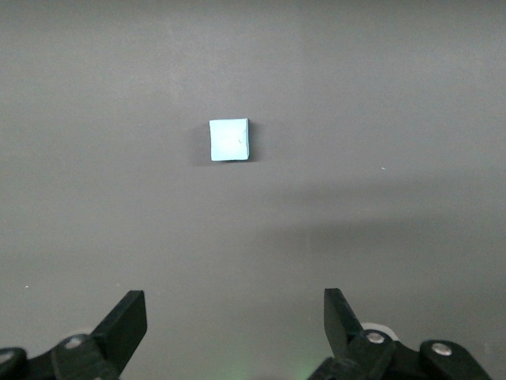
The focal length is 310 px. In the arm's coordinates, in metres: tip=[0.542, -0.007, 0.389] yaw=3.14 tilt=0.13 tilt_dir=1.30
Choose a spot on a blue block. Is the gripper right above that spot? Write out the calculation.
Blue block: at (229, 139)
Going straight down, the gripper lands at: (256, 182)
Error right in the picture ≈ -0.040 m
Error up in the picture ≈ 0.077 m
Picture right, in the arm's axes = (cos(yaw), sin(yaw)) = (cos(3.14), sin(3.14)) = (-1.000, 0.002)
Picture up, in the arm's axes = (-sin(yaw), cos(yaw)) = (-0.002, -1.000)
Move = error right · picture right + error up · picture up = -0.040 · (-1.000, 0.002) + 0.077 · (-0.002, -1.000) = (0.040, -0.077) m
Goal = tip + move = (0.542, -0.007) + (0.040, -0.077) = (0.582, -0.084) m
Distance to move = √(0.040² + (-0.077)²) = 0.087 m
Lined up (within 0.02 m)? 0.087 ≥ 0.02, so no
